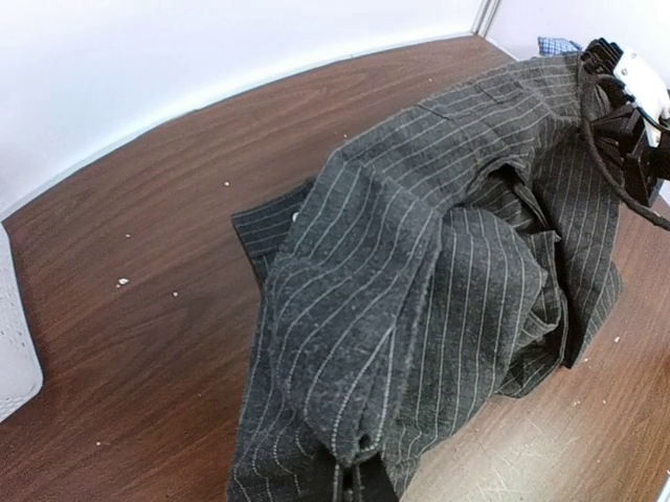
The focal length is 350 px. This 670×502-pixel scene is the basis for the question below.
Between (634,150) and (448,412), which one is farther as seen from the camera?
(634,150)

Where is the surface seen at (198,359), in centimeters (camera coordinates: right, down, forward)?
(-11.3, 7.6, 25.1)

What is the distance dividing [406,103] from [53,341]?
481 millimetres

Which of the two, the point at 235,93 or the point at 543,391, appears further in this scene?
the point at 235,93

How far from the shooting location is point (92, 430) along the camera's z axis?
0.21 meters

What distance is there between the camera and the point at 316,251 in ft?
0.60

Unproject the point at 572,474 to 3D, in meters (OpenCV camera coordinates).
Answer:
(0.208, 0.194, 0.233)

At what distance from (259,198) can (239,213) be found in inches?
1.06

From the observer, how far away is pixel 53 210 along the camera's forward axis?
29.1 centimetres

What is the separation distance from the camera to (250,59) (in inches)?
15.64

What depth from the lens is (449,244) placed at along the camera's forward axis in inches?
8.41

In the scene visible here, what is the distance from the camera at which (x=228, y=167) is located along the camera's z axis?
340 millimetres

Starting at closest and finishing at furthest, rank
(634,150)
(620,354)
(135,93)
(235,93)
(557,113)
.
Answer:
(634,150) < (557,113) < (620,354) < (135,93) < (235,93)

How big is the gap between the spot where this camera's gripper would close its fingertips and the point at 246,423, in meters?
0.06

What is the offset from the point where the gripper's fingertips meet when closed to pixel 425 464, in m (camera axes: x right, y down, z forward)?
(0.061, 0.101, 0.139)

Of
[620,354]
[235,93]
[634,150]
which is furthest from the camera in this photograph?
[235,93]

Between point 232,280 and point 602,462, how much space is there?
0.39m

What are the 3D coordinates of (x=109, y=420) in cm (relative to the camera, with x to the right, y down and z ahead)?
(-18.5, 12.6, 21.6)

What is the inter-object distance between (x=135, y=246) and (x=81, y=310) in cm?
7.9

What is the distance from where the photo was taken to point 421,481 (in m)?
0.23

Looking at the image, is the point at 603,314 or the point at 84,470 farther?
the point at 603,314

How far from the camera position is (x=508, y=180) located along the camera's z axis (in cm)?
27.8

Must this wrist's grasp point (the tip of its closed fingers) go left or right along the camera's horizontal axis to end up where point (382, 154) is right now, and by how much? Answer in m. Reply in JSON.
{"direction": "right", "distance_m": 0.023}

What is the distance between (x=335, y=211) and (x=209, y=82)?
32.3cm

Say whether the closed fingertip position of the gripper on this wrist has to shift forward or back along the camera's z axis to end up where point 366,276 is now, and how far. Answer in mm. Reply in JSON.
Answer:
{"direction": "forward", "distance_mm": 71}

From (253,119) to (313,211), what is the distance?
0.24 meters

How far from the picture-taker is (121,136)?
1.143ft
